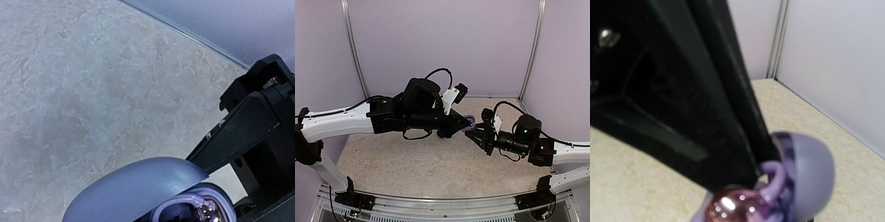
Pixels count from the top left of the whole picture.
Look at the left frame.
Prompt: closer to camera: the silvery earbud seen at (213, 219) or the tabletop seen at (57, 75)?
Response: It's the silvery earbud.

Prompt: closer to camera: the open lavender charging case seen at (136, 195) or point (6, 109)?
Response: It's the open lavender charging case seen at (136, 195).

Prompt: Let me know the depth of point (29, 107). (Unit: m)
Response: Close to 0.441m.

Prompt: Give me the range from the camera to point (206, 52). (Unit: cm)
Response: It's roughly 59.5cm from the lens.

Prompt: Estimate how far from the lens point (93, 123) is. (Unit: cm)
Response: 44.9cm from the camera.

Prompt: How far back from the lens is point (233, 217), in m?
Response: About 0.096m.

